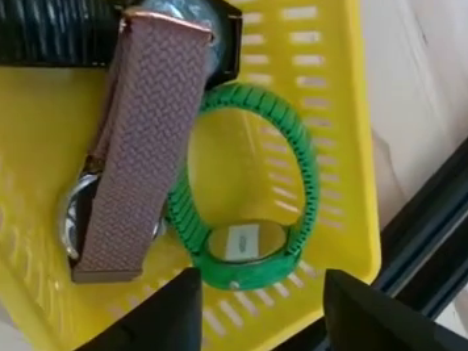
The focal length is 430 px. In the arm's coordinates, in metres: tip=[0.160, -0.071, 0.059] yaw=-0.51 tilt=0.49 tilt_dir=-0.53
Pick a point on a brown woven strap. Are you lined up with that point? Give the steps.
Brown woven strap: at (137, 132)
Going straight down, the gripper lands at: (184, 219)
Error right in the image ≈ -0.020 m
Error up in the image ≈ 0.035 m
Image right, in the arm's axes = (cos(yaw), sin(yaw)) = (cos(-0.51), sin(-0.51)) = (0.873, -0.488)
Image up, in the arm's axes = (-sin(yaw), cos(yaw)) = (0.488, 0.873)
Move = error right × image right + error up × image up = -0.020 × (0.873, -0.488) + 0.035 × (0.488, 0.873) = (0.000, 0.040) m
Goal = tip + move = (0.160, -0.071) + (0.000, 0.040) = (0.160, -0.031) m
Distance to move = √(0.000² + 0.040²) = 0.040 m
Lined up (within 0.02 m)? 0.040 ≥ 0.02, so no
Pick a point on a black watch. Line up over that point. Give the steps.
Black watch: at (53, 28)
Going straight down, the gripper lands at: (184, 219)
Error right in the image ≈ -0.038 m
Error up in the image ≈ 0.061 m
Image right, in the arm's axes = (cos(yaw), sin(yaw)) = (cos(-0.51), sin(-0.51)) = (0.873, -0.488)
Image up, in the arm's axes = (-sin(yaw), cos(yaw)) = (0.488, 0.873)
Move = error right × image right + error up × image up = -0.038 × (0.873, -0.488) + 0.061 × (0.488, 0.873) = (-0.003, 0.072) m
Goal = tip + move = (0.160, -0.071) + (-0.003, 0.072) = (0.157, 0.001) m
Distance to move = √((-0.003)² + 0.072²) = 0.072 m
Already lined up (within 0.02 m)? 0.072 ≥ 0.02, so no
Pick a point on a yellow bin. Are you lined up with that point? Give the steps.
Yellow bin: at (355, 132)
Going straight down, the gripper lands at: (184, 219)
Error right in the image ≈ 0.045 m
Error up in the image ≈ 0.033 m
Image right, in the arm's axes = (cos(yaw), sin(yaw)) = (cos(-0.51), sin(-0.51)) = (0.873, -0.488)
Image up, in the arm's axes = (-sin(yaw), cos(yaw)) = (0.488, 0.873)
Move = error right × image right + error up × image up = 0.045 × (0.873, -0.488) + 0.033 × (0.488, 0.873) = (0.055, 0.007) m
Goal = tip + move = (0.160, -0.071) + (0.055, 0.007) = (0.215, -0.064) m
Distance to move = √(0.055² + 0.007²) = 0.055 m
Lined up (within 0.02 m)? 0.055 ≥ 0.02, so no
